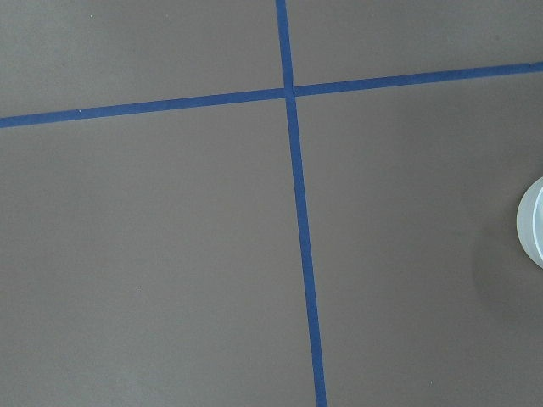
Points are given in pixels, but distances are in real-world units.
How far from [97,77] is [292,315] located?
298 mm

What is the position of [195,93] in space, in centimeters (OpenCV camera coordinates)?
(-7.4, -10.8, 38.2)

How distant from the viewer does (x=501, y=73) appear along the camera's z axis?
1.239 feet

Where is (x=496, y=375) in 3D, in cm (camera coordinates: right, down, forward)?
(21.5, 16.3, 37.5)

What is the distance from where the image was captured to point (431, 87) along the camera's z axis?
379 millimetres

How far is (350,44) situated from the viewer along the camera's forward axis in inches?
14.97

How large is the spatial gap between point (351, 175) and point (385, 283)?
0.109 metres

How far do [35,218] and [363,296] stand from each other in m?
0.328

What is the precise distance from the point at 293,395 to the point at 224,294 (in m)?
0.118

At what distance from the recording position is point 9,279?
0.384 metres

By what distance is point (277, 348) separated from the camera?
0.379m

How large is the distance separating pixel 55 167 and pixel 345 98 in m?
0.290

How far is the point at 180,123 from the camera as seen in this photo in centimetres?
38.2

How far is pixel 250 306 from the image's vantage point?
38.0 cm

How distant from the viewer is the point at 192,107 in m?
0.382

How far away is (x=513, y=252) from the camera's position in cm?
37.5

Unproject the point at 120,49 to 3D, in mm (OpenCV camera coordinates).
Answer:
(-147, -152, 384)

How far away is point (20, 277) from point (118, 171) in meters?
0.142
